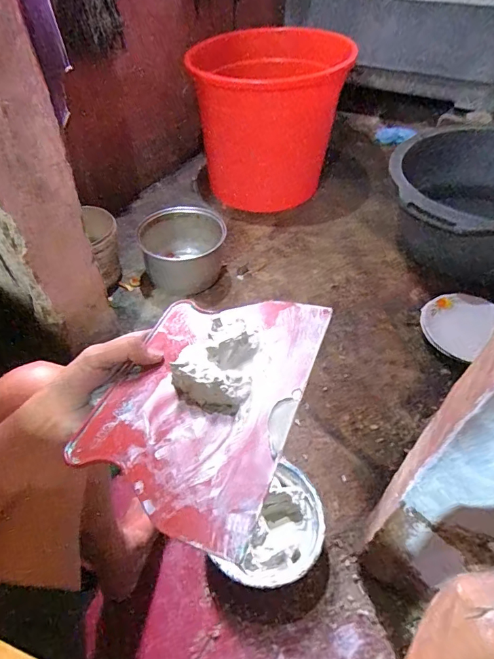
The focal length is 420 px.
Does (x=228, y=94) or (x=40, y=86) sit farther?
(x=228, y=94)

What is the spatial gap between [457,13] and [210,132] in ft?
3.013

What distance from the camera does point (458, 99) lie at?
167.8 centimetres

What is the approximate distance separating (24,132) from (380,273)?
0.997 metres

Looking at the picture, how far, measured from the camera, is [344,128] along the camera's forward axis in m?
1.854

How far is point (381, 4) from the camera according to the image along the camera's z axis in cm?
151.0

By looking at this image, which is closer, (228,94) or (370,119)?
(228,94)

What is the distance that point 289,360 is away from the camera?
1.063 feet

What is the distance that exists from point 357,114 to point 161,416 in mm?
1880

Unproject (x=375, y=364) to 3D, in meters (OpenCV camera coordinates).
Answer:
(0.300, 0.083, 1.058)

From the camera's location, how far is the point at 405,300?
120.1 cm

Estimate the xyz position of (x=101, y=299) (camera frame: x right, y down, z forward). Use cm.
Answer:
(-32.4, -6.6, 90.1)

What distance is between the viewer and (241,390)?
11.73 inches

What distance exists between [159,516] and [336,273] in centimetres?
109.3

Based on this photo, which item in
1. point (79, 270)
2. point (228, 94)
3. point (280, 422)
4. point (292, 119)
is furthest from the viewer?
point (292, 119)

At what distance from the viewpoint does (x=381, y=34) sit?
158.8 cm

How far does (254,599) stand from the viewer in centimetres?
68.9

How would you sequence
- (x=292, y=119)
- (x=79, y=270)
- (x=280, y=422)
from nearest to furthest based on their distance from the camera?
(x=280, y=422)
(x=79, y=270)
(x=292, y=119)

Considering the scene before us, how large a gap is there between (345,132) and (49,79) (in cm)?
138.6

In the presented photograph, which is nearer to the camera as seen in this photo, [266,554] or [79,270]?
[266,554]

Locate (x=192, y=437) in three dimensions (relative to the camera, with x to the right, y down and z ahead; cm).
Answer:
(-3.8, 7.2, 28.1)

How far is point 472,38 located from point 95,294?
61.68 inches

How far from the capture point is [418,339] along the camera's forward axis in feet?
3.607
